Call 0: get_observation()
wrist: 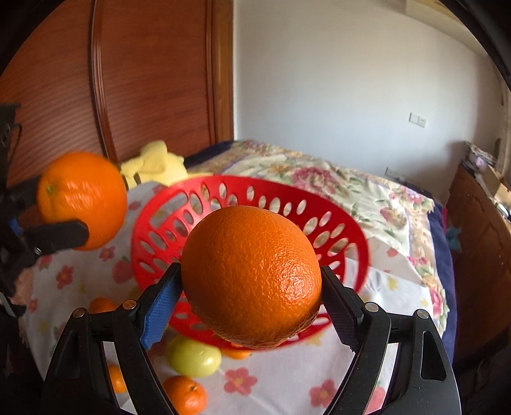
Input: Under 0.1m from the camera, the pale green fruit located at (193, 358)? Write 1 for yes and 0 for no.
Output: 0
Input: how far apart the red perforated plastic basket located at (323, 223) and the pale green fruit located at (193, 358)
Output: 0.215m
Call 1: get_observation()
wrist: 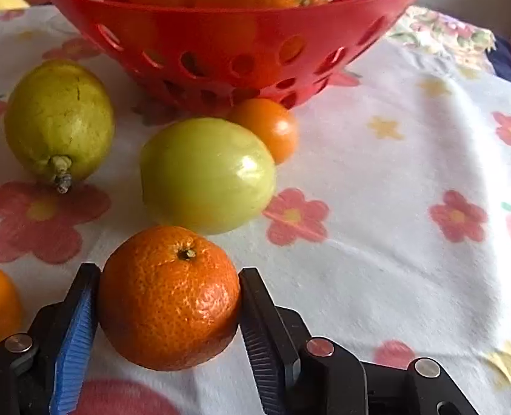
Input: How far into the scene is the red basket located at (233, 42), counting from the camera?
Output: 0.133m
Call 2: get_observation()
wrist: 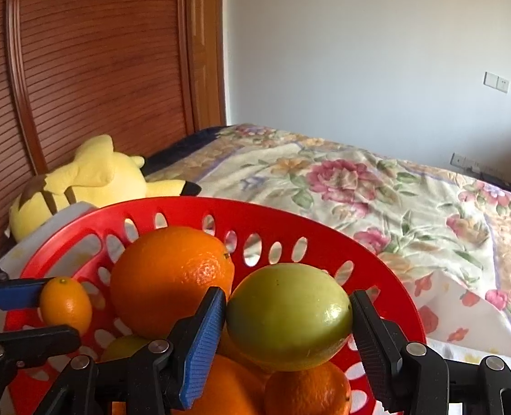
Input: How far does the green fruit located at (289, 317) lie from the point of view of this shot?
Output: 0.093m
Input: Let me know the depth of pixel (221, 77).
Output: 2.051m
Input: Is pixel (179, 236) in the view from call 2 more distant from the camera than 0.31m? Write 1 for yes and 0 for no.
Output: 0
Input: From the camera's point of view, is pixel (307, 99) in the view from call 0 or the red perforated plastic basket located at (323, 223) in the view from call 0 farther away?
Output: pixel (307, 99) in the view from call 0
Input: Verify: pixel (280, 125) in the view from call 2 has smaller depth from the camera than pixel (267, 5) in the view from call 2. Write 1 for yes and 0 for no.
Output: 0
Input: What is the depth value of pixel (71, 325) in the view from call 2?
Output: 0.112m
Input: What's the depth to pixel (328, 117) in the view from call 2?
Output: 1.848m
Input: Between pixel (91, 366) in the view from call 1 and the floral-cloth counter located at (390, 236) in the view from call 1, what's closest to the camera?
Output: pixel (91, 366) in the view from call 1
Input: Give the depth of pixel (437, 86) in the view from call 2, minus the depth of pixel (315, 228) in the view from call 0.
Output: 1.076m
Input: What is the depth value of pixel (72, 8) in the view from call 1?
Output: 0.131m
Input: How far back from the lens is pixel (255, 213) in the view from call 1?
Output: 0.149m
